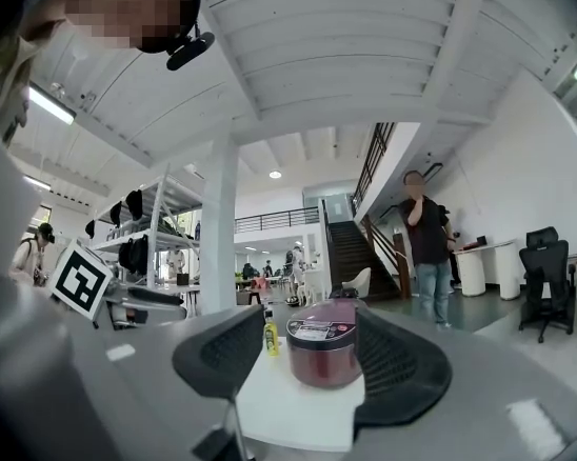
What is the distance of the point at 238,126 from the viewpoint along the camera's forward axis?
1.619 meters

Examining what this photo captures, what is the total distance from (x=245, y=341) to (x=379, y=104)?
2.054m

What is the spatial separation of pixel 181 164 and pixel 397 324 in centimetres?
267.2

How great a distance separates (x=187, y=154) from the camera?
1808 mm

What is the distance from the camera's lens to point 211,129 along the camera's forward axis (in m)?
1.729

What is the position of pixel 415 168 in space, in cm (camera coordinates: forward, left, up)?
(253.1, -258.0, 129.5)

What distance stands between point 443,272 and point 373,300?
223.6cm

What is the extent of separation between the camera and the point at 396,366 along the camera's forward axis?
50 millimetres

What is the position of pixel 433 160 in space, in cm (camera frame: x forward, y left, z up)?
(218.8, -278.0, 139.6)

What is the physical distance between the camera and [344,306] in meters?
0.460

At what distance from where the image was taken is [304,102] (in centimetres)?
145.5

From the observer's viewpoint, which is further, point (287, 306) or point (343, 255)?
point (343, 255)

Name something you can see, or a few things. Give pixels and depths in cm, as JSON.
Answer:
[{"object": "person", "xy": [426, 247], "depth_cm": 103.1}, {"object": "rice cooker", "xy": [323, 351], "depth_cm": 32.5}]

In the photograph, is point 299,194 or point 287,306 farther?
point 299,194

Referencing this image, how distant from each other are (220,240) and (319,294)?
2679mm

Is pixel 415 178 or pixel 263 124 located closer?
pixel 415 178

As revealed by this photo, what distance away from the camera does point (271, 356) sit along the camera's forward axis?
587mm

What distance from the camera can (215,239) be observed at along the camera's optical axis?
1.318 m
